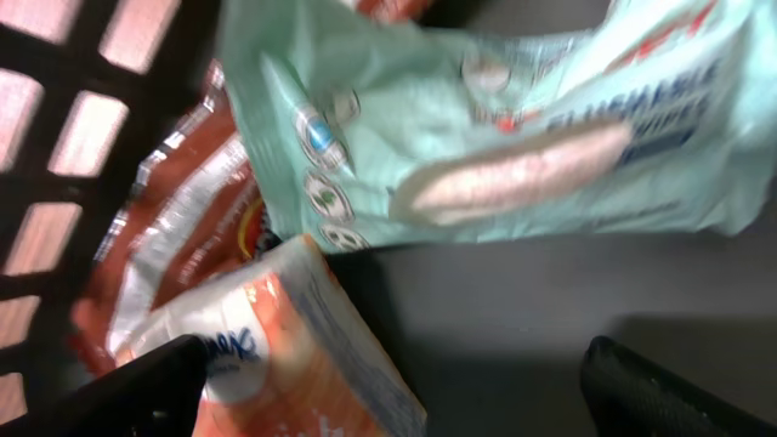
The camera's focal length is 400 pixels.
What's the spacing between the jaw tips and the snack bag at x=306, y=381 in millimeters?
Approximately 20 millimetres.
